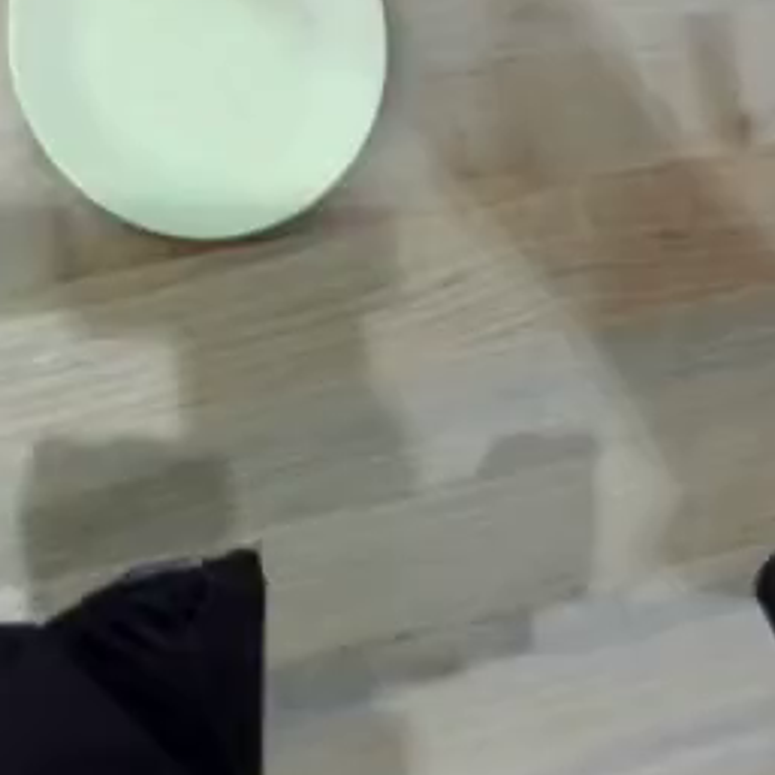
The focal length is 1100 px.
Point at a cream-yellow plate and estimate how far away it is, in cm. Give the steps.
Position in the image: (194, 82)
Endpoints: (13, 93), (381, 93)
Size in the image = 381 - 13 = 368 px
Physical size ≈ 11.2 cm
Depth = focal length * physical size / size in the image = 1100 * 11.2 / 368 = 33.5 cm
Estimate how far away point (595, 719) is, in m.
0.393
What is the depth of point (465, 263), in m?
0.362
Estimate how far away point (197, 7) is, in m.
0.334
